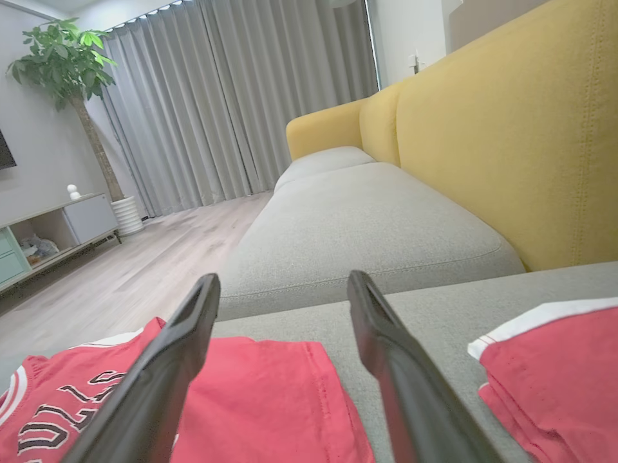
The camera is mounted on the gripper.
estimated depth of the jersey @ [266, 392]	21.7 cm
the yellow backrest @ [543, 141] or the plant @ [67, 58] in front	The yellow backrest
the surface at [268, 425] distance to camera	19.7 cm
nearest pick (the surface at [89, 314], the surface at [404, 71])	The surface at [89, 314]
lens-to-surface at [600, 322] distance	19.3 cm
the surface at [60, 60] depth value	260.3 cm
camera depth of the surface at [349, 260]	55.1 cm
